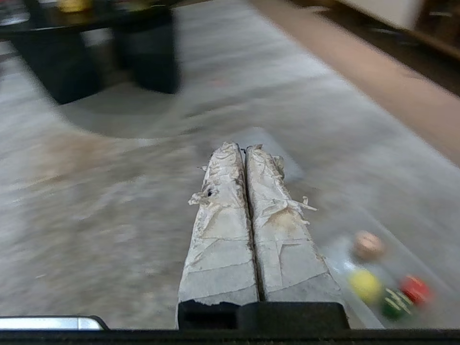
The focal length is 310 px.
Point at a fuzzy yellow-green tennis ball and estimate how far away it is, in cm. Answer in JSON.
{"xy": [364, 283], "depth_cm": 66.2}
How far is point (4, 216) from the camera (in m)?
0.940
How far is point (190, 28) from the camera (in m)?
1.828
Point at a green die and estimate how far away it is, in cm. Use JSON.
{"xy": [398, 307], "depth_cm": 63.1}
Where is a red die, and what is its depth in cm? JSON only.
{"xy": [413, 286], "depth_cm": 65.6}
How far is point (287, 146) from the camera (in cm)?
106.4
